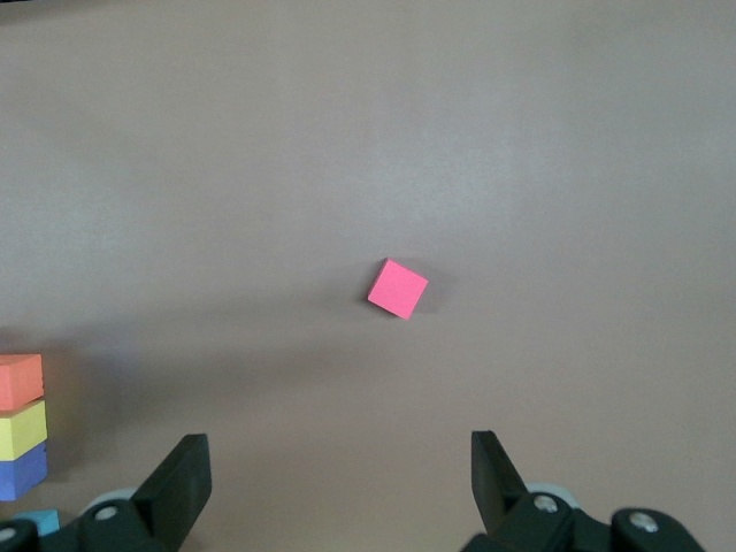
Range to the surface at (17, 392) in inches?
23.8 inches
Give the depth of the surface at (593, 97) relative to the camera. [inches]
24.2 inches
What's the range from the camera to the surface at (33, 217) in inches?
24.8 inches
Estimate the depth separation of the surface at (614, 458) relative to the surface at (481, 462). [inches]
20.9 inches
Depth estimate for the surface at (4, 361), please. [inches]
24.0 inches
